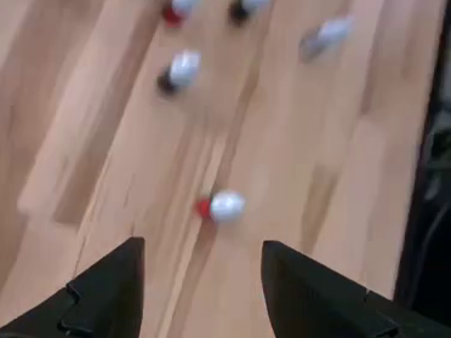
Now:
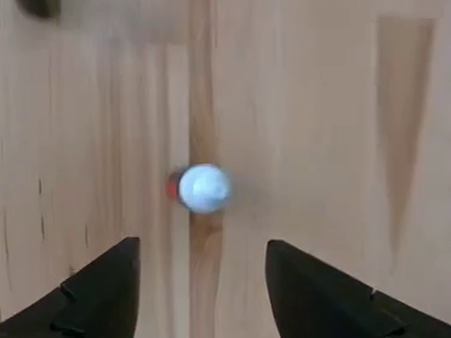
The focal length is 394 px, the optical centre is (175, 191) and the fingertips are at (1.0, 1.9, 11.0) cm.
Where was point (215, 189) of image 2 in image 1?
[234, 205]
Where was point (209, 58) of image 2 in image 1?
[236, 142]
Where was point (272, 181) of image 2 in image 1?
[246, 221]
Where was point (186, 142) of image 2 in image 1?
[212, 180]
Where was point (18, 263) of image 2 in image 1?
[106, 215]
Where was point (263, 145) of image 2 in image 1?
[248, 199]
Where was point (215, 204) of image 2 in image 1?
[230, 214]
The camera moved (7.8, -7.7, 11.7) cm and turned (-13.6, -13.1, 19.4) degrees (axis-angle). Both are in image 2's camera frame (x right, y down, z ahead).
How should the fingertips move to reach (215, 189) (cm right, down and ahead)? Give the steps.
Same point in image 1: (234, 205)
Lens distortion: small
Without the rotation = (234, 205) rotated by (13.6, 13.1, -19.4) degrees = (318, 71)
Parallax in y = 71 - 189 = -118 px
Pixels from centre = 71 - 191 = -120 px
Depth = (focal length * move down - pixels from centre * move ahead) / parallax = (394 * (-7.7) - (-120) * 11.7) / (-118) = (-3033.8 - (-1404)) / (-118) = -1629.8 / (-118) = 13.8 cm
Right of the camera = (x - centre x) * depth / focal length = (215 - 175) * 13.8 / 394 = 1.4 cm
Down from the camera = (y - centre y) * depth / focal length = (189 - 191) * 13.8 / 394 = -0.1 cm
Offset = (right, down, depth) - fingertips = (1.4, -0.1, 13.8) - (1.0, 1.9, 11.0) = (0.4, -2.0, 2.8) cm
Is that point where the fingertips would close? no
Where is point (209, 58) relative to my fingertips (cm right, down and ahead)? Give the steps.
Same point in image 1: (236, 142)
Lens distortion: small
Without the rotation = (236, 142) rotated by (13.6, 13.1, -19.4) degrees = (300, 0)
Parallax in x = 300 - 209 = 91 px
Pixels from centre = 300 - 175 = 125 px
Depth = (focal length * move right - pixels from centre * move ahead) / parallax = (394 * 7.8 - 125 * 11.7) / 91 = (3073.2 - 1462.5) / 91 = 1610.7 / 91 = 17.7 cm
Right of the camera = (x - centre x) * depth / focal length = (209 - 175) * 17.7 / 394 = 1.5 cm
Down from the camera = (y - centre y) * depth / focal length = (58 - 191) * 17.7 / 394 = -6.0 cm
Offset = (right, down, depth) - fingertips = (1.5, -6.0, 17.7) - (1.0, 1.9, 11.0) = (0.5, -7.9, 6.7) cm
Is that point where the fingertips would close? no
